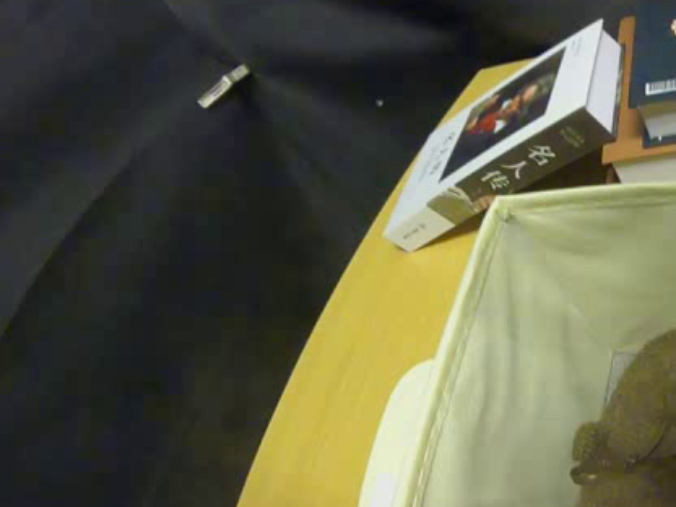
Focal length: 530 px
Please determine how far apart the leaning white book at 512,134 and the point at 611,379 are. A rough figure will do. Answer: 10 inches
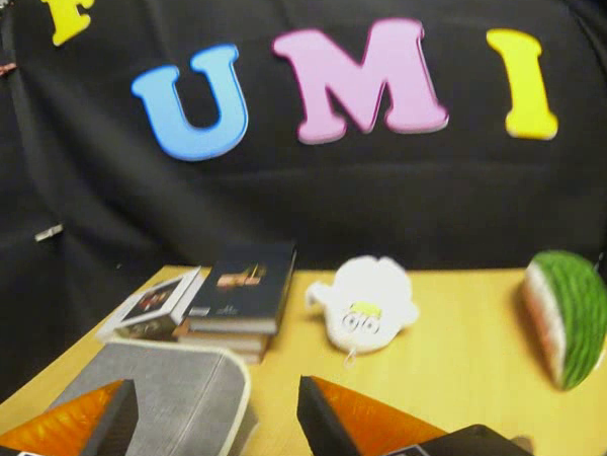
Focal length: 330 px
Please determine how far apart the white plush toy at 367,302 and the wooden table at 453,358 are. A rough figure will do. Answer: 8 inches
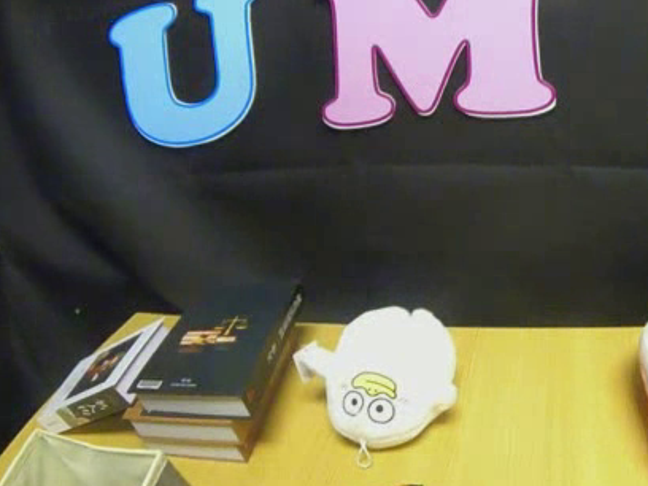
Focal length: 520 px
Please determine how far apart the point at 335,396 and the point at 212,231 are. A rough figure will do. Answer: 21 inches
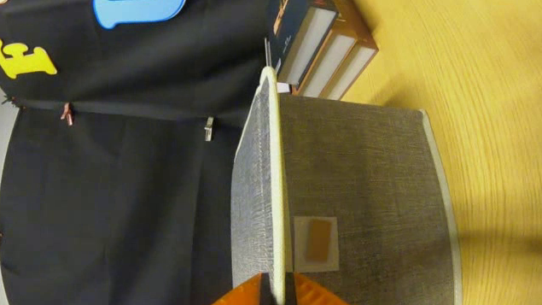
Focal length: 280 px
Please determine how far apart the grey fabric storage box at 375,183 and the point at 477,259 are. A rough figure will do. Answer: 5 inches
